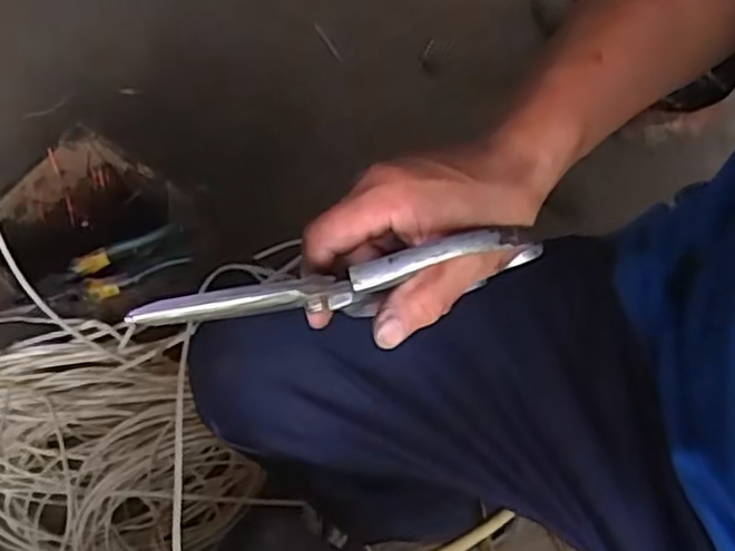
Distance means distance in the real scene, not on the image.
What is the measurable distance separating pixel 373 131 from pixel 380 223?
0.798 metres

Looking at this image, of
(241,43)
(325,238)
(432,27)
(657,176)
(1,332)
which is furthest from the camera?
(241,43)

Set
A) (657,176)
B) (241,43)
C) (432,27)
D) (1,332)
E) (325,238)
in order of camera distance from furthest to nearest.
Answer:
(241,43) > (432,27) > (657,176) > (1,332) > (325,238)

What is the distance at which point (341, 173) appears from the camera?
1.217m

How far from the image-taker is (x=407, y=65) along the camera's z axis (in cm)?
110.5

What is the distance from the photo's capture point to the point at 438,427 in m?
0.493

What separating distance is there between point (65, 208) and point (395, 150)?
492 millimetres

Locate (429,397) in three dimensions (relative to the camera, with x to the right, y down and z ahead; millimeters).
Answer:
(40, 79, 493)

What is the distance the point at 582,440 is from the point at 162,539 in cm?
54.6

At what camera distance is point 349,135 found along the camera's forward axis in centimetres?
115.8

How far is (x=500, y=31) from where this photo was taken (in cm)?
112.8

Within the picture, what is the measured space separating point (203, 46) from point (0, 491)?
31.34 inches

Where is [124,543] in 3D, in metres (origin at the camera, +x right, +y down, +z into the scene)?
(-0.278, 0.307, 0.871)

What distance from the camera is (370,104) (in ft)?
3.655

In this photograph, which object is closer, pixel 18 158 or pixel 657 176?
pixel 657 176

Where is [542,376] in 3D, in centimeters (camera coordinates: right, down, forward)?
(11.4, 6.6, 50.1)

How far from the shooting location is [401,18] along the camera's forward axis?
1091mm

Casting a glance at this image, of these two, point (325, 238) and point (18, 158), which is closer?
point (325, 238)

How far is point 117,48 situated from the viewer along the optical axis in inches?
52.00

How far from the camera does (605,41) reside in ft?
1.295

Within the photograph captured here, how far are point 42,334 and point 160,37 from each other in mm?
737

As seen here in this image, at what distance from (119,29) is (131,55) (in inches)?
1.81
